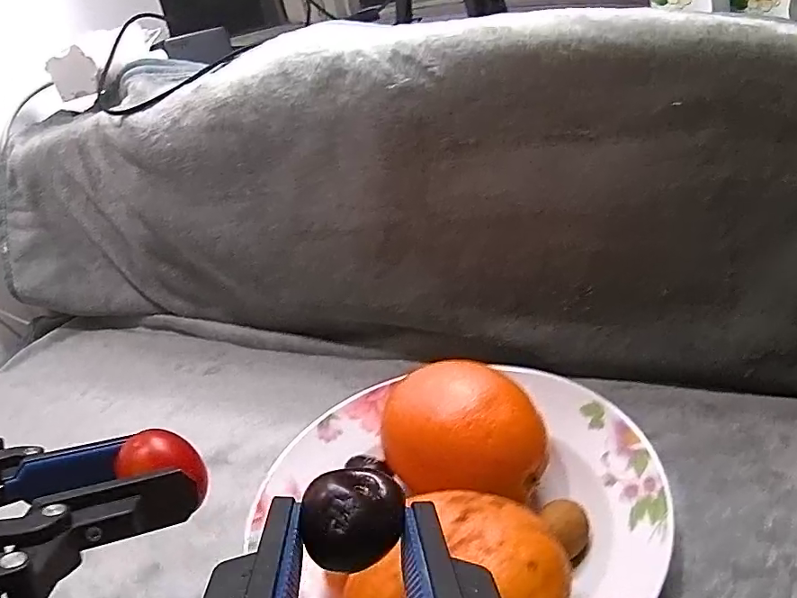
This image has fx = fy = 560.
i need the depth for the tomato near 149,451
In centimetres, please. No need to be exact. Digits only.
18
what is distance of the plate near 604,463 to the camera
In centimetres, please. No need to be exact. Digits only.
22
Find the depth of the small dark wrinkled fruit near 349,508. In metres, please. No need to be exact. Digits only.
0.12
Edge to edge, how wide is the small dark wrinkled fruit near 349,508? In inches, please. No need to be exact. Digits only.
1
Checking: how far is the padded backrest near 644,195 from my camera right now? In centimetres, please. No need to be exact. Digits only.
23
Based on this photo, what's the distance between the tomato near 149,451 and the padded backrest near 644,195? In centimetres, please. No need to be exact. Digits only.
24
